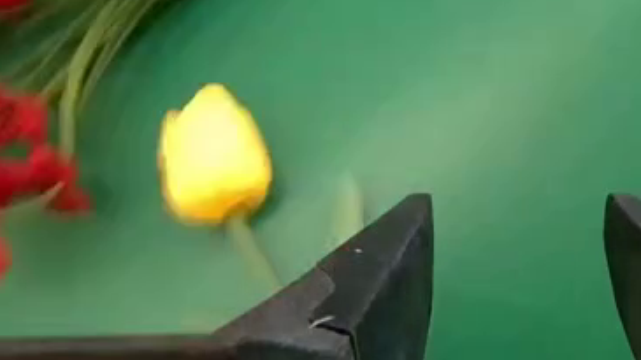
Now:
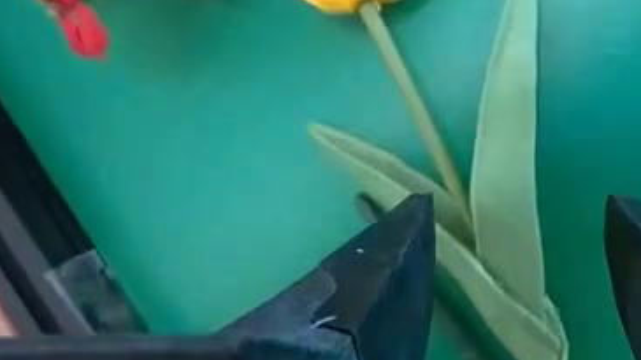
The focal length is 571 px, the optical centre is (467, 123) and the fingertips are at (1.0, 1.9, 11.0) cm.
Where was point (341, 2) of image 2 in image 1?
[213, 212]
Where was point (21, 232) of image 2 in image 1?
out of view
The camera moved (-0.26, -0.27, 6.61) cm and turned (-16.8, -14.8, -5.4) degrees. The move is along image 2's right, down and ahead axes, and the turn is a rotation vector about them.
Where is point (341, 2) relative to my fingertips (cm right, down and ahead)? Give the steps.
In image 1: (213, 212)
Lens distortion: small, but the point shifts too little to triangulate reliably
Depth ≈ 13.6 cm
Right of the camera = (x - centre x) · depth / focal length = (341 - 467) · 13.6 / 571 = -3.0 cm
Down from the camera = (y - centre y) · depth / focal length = (2 - 123) · 13.6 / 571 = -2.9 cm
Offset = (right, down, depth) - fingertips = (-3.0, -2.9, 13.6) - (1.0, 1.9, 11.0) = (-4.0, -4.8, 2.6) cm
Between the fingers? no
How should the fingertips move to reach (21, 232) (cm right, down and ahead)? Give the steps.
In image 1: out of view, so can't triangulate
Depth ≈ 15.9 cm
Right of the camera ≈ -12.6 cm
Down from the camera ≈ 3.1 cm
Offset = (right, down, depth) - fingertips = (-12.6, 3.1, 15.9) - (1.0, 1.9, 11.0) = (-13.6, 1.2, 4.9) cm
Between the fingers? no
